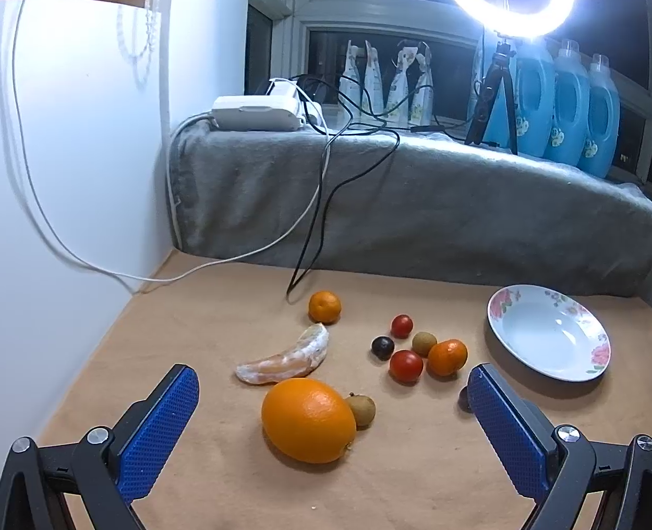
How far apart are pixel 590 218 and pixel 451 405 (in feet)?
1.163

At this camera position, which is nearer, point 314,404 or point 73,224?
point 314,404

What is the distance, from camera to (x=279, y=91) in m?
0.394

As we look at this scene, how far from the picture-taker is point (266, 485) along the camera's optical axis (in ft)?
0.631

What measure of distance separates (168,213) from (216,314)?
189 mm

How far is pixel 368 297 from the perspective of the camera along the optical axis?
406mm

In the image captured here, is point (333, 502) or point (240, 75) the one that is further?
point (240, 75)

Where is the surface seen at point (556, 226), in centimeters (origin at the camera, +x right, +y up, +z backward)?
(33.1, 5.8, -37.3)

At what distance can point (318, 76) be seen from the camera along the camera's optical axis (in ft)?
3.319

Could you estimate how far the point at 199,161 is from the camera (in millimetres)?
394

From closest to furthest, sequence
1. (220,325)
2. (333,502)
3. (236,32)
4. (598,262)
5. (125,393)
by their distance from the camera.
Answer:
(333,502), (125,393), (220,325), (598,262), (236,32)

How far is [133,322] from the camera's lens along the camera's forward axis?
1.097 ft

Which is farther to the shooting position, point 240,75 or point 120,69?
point 240,75

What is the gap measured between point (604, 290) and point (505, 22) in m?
0.490

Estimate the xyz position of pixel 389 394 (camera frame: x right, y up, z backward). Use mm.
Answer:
(58, -119, -276)

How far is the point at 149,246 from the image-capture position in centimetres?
40.4

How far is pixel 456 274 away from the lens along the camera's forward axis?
1.437ft

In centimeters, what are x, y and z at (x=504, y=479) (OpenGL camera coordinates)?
(14.3, -17.3, -18.7)

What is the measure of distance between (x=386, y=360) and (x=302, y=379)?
11.6cm

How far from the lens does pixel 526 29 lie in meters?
0.351

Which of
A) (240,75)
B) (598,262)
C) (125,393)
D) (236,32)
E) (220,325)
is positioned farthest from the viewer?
(240,75)

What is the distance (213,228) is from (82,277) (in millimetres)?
210

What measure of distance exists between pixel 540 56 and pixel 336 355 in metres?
0.701
